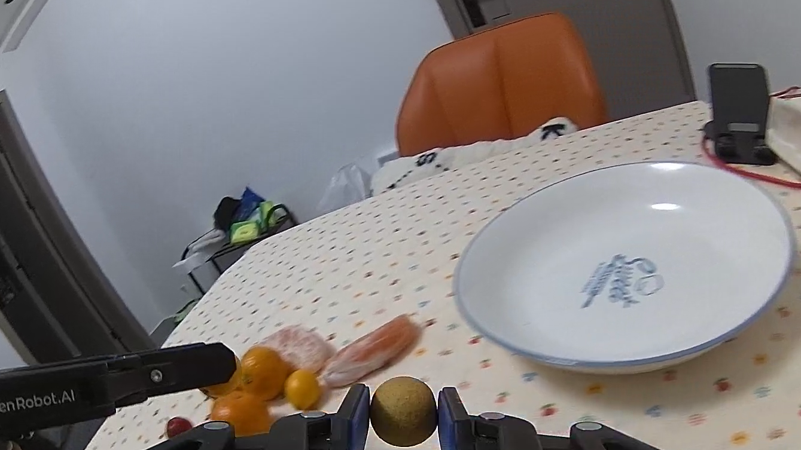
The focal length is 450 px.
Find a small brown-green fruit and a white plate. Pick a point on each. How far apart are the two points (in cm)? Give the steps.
Small brown-green fruit: pixel (401, 405), depth ≈ 12.8 cm
White plate: pixel (627, 268), depth ≈ 26.2 cm
Offset across the image ≈ 15.0 cm
Depth offset = 26.2 - 12.8 = 13.4 cm
Straight-line distance = √(offset across the image² + depth offset²) = √(15.0² + 13.4²) = 20.1 cm
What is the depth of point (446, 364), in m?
0.273
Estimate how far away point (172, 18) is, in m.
1.591
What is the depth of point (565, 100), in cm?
69.6
